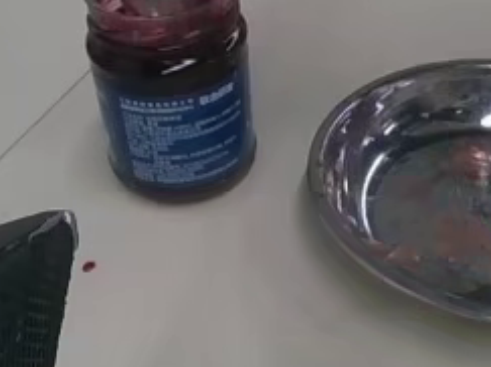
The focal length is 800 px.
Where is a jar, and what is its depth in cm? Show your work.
Location: (172, 83)
Edges: (96, 86), (247, 73)
Apparent span = √((247 − 96)² + (86 − 73)²) = 152 px
Actual span ≈ 5.4 cm
Distance from the camera = focal length × actual span ÷ apparent span = 800 × 5.4 ÷ 152 = 28.4 cm
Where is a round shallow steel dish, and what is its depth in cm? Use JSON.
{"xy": [445, 164], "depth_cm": 31.0}
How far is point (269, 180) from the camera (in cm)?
31.5
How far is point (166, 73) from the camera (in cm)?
27.1
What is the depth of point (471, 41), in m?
0.391
